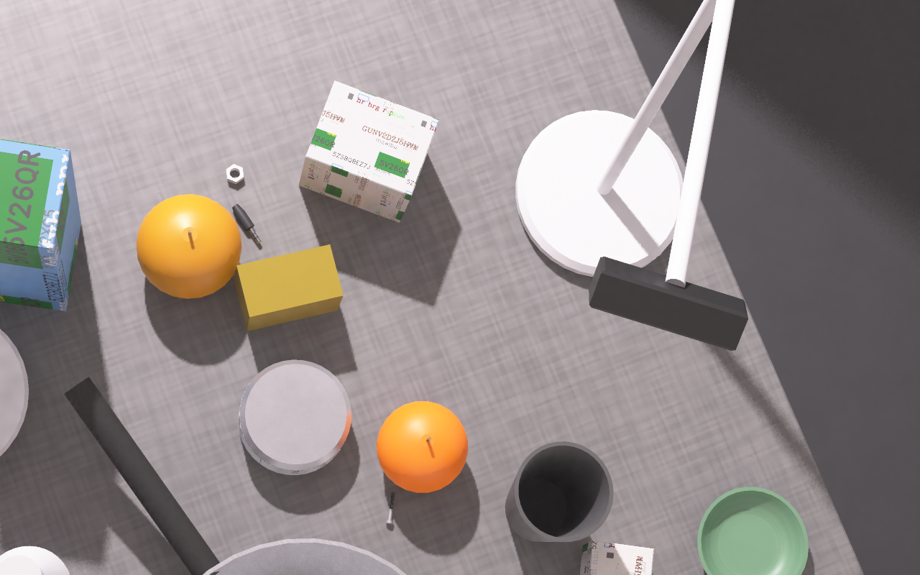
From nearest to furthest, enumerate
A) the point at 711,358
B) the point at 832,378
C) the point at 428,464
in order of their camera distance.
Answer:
1. the point at 428,464
2. the point at 711,358
3. the point at 832,378

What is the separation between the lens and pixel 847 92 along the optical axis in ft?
8.41

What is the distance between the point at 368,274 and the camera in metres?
1.59

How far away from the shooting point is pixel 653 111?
1.48 m

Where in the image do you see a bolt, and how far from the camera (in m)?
(391,509), 1.543 m

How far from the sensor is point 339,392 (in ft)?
5.01

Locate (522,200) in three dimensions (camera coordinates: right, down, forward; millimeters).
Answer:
(50, -69, 1602)

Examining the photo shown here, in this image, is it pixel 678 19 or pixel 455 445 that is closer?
pixel 455 445

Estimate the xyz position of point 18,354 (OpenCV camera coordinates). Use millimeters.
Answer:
(-331, 50, 1504)

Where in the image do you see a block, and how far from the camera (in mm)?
[288,287], 1520 mm

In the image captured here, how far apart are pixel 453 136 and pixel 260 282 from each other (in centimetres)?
21.4

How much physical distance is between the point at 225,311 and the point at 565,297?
271 mm

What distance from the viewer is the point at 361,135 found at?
152.7cm

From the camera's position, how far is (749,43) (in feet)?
8.40

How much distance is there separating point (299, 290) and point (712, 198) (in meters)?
1.08

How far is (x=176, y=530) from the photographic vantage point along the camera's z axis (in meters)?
1.47

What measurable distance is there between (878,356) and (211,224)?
1219mm

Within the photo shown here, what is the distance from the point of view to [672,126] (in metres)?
2.52
